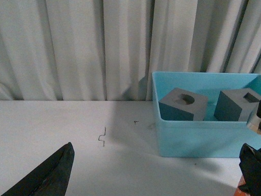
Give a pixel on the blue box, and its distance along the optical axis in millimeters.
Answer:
[200,136], 394 millimeters

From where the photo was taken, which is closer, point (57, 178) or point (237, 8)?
point (57, 178)

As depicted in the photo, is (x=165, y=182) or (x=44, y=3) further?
(x=44, y=3)

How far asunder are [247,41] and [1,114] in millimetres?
694

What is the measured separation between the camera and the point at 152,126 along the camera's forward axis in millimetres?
529

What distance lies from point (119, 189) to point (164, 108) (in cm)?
19.8

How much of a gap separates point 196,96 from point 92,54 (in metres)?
0.291

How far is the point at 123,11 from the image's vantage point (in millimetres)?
481

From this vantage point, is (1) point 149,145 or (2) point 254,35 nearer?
(1) point 149,145

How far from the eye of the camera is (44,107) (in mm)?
600

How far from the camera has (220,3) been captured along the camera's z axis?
0.494 meters

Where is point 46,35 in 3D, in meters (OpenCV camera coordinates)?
(-0.216, -0.161, 0.532)

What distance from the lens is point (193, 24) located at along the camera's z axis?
19.84 inches

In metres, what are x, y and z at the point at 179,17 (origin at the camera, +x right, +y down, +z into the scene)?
(0.118, -0.192, 0.488)

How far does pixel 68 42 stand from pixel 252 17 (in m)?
0.465

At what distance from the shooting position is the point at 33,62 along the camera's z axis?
0.554 m

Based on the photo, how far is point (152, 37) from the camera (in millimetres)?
518

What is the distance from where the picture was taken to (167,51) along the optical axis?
0.536 metres
